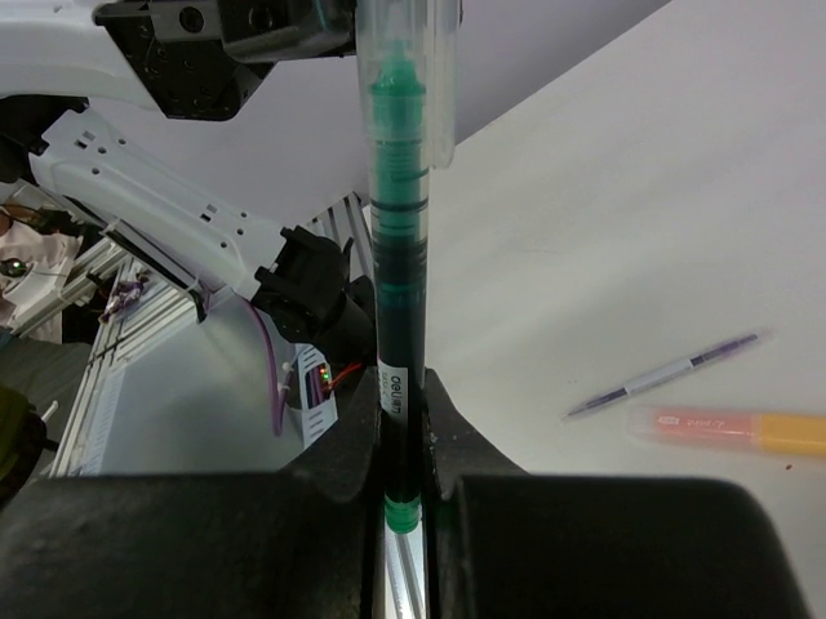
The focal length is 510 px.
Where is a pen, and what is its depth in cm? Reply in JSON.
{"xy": [720, 351], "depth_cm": 35.0}
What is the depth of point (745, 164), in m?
0.43
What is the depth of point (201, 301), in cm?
78.9
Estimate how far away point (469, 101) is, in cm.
71.4
